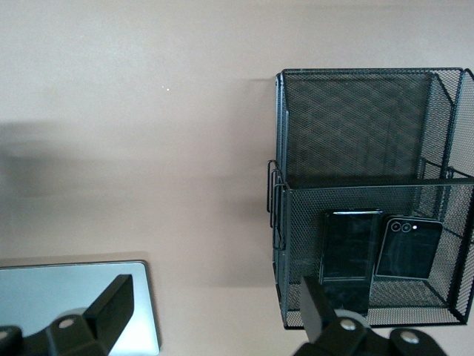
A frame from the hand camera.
Right now, the long black phone at (350, 249) is 25.5 centimeters from the gripper tips.
The approach-axis offset between the TCP and the small squarish black folded phone at (409, 249) is 19.1 centimeters.
With respect to the gripper tips, the lateral displacement of the small squarish black folded phone at (409, 249) is 23.0 centimeters to the right.
